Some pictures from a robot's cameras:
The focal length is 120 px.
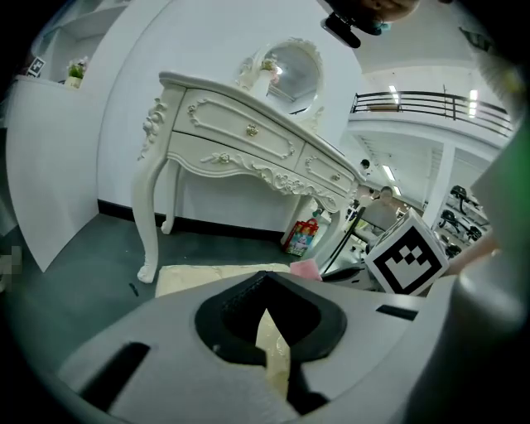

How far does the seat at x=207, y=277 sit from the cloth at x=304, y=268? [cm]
15.6
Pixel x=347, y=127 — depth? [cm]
239.6
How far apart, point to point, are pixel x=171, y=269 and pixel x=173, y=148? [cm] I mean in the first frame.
30.0
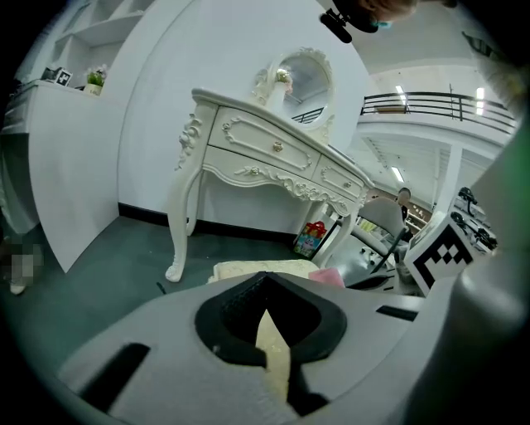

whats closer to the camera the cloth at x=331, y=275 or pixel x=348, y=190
cloth at x=331, y=275
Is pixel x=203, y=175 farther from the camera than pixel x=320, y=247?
no
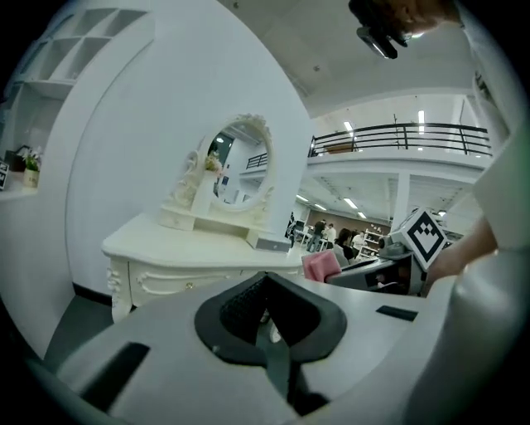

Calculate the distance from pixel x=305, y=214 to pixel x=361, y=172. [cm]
341.1
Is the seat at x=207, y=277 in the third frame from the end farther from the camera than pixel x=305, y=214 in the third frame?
no
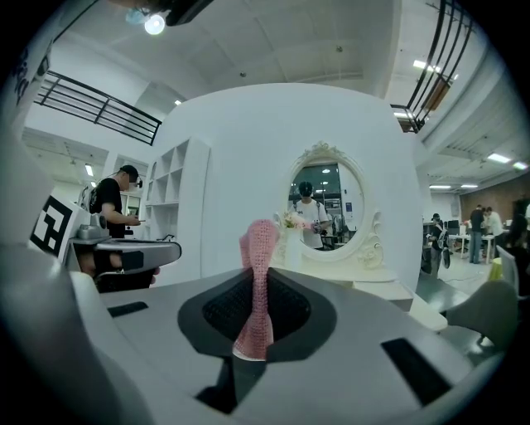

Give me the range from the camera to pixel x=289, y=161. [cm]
80.0
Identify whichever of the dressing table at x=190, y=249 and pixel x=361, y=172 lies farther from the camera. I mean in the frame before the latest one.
pixel x=361, y=172
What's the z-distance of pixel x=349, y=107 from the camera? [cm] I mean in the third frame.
266.5
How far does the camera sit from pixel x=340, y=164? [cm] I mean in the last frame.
67.4
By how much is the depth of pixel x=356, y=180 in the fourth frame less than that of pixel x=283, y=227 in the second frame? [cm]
49.1
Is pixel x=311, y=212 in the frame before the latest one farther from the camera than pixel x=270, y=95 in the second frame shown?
yes
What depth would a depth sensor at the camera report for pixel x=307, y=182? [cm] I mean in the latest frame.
76.7
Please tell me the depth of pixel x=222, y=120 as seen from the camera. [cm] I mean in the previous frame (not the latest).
67.5
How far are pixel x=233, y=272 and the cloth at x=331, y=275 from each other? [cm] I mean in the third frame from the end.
15.9
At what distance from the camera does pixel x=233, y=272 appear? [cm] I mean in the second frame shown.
19.6
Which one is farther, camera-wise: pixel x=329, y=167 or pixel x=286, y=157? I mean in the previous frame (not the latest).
pixel x=329, y=167
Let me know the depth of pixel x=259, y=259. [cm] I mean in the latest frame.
9.7
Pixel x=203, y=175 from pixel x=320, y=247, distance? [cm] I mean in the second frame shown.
106.0
